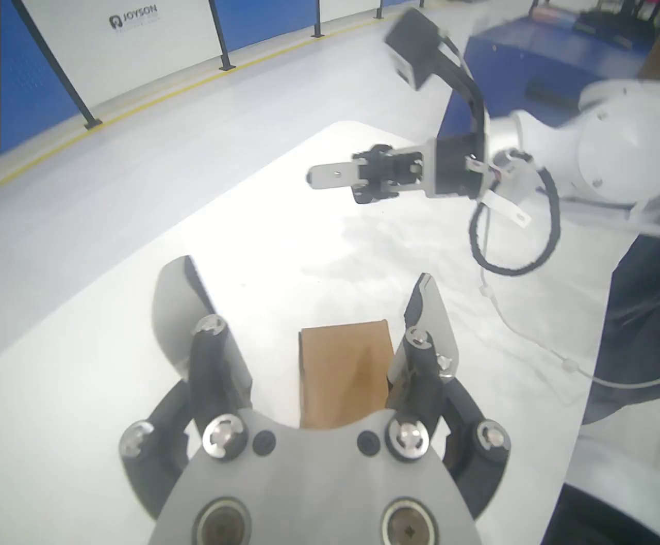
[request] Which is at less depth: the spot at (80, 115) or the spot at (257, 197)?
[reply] spot at (257, 197)
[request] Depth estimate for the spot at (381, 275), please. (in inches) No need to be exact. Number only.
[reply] 14
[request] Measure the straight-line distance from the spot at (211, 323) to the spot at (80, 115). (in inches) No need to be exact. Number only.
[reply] 122
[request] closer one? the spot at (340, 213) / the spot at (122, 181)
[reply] spot at (340, 213)
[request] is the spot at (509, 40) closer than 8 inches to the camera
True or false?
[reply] false
